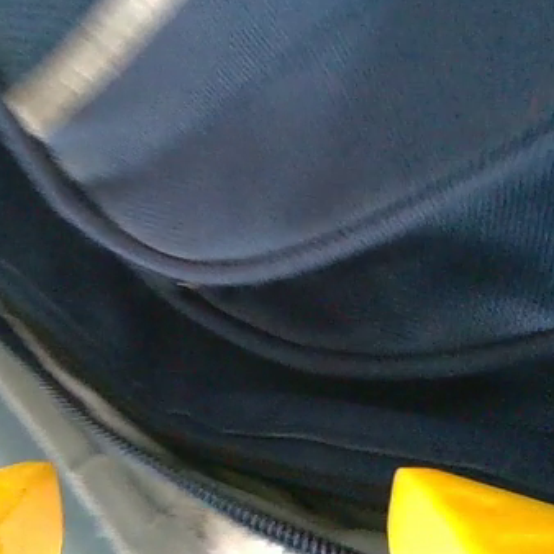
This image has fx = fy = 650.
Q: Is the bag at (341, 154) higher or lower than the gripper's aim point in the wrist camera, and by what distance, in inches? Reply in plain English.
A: Jog 1.7 inches up.
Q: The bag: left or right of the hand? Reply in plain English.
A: Easy: right.
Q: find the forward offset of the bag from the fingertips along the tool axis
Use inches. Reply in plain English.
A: Roughly 1.1 inches ahead of the tips.
